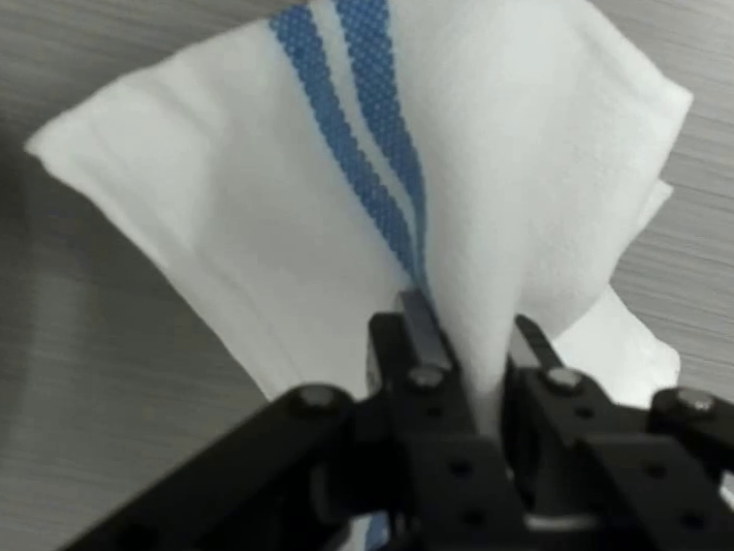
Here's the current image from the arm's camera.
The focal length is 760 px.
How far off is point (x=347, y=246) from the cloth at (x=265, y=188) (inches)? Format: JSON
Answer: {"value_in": 0.9}
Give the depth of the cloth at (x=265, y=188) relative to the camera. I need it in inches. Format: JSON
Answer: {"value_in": 6.9}
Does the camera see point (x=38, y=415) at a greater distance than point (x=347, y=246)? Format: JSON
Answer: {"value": true}
